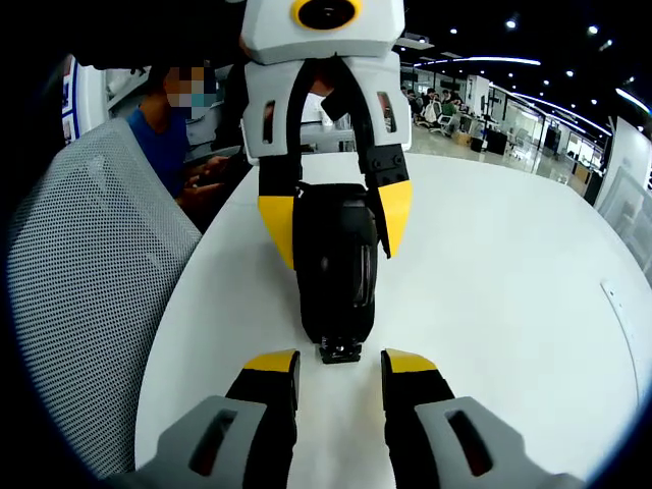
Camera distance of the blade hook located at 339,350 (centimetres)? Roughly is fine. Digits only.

12

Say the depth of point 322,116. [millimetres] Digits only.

915

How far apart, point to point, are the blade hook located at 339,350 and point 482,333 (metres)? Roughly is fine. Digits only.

0.11

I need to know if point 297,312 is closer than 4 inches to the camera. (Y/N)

N

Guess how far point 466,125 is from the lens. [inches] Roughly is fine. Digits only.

125

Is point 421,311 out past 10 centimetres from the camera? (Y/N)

Y

